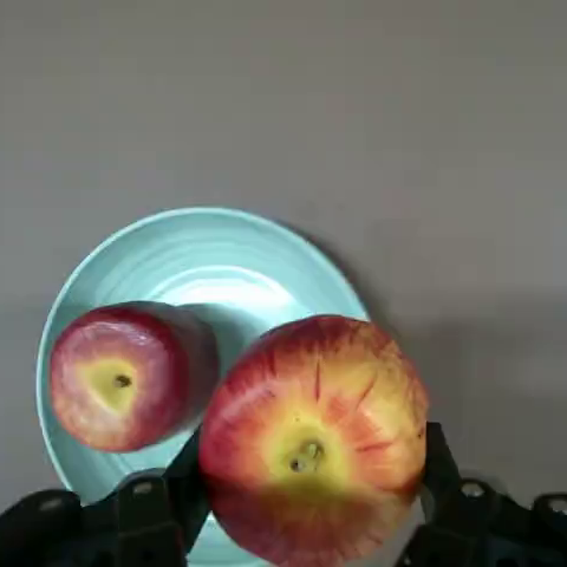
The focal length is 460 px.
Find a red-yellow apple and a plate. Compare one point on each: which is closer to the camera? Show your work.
Red-yellow apple: at (312, 455), depth ≈ 11.4 cm
Plate: at (243, 271), depth ≈ 25.3 cm
Compare the depths: 11.4 < 25.3
Closer to the camera: red-yellow apple
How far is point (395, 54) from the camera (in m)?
0.254
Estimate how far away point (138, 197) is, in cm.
27.6
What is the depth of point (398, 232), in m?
0.254
